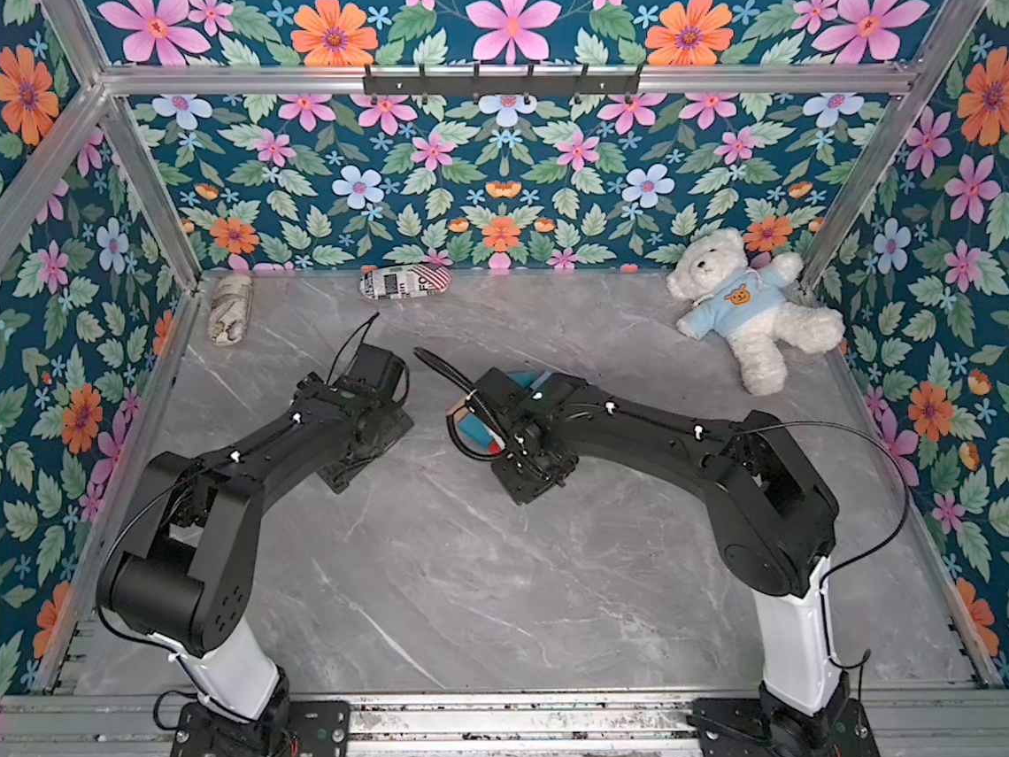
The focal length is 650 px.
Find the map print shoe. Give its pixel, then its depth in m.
(233, 292), 1.153 m
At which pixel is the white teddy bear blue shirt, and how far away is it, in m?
(737, 297), 1.077 m
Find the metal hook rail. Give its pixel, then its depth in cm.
(530, 84), 93.3 cm
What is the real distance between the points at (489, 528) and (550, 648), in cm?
17.5
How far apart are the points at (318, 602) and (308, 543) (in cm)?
8.4
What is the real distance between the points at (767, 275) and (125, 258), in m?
1.063
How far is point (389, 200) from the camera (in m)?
1.143
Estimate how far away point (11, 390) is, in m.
0.812
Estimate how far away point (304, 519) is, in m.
0.926
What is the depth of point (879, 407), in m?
1.077
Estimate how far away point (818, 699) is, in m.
0.623
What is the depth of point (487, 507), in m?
0.938
